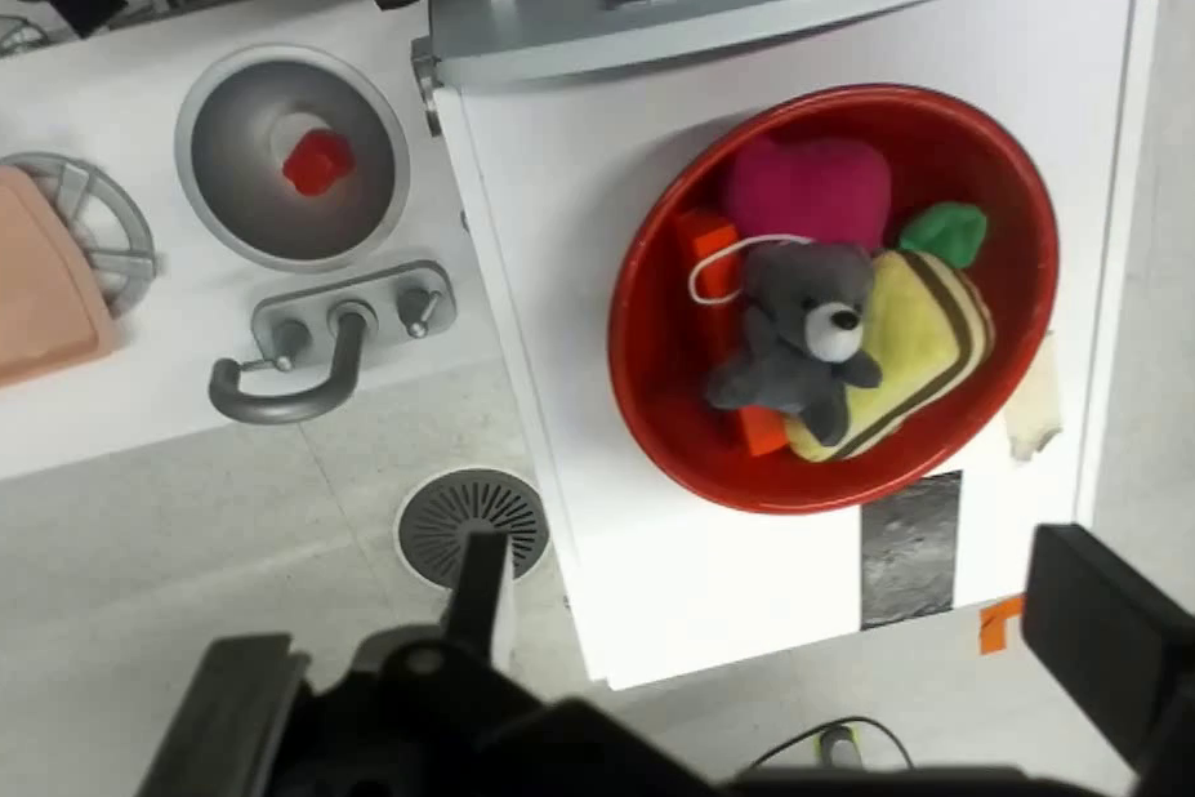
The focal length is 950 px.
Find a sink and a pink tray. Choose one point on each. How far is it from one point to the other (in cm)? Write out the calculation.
Sink: at (205, 213), depth ≈ 69.2 cm
Pink tray: at (39, 310), depth ≈ 69.2 cm
Gap across the image ≈ 14.0 cm
Depth gap = 69.2 − 69.2 = 0.0 cm
Distance = √(gap across the image² + depth gap²) = √(14.0² + 0.0²) = 14.0 cm
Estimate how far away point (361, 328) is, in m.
0.719
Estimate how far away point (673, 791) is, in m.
0.086
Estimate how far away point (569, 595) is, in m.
0.438
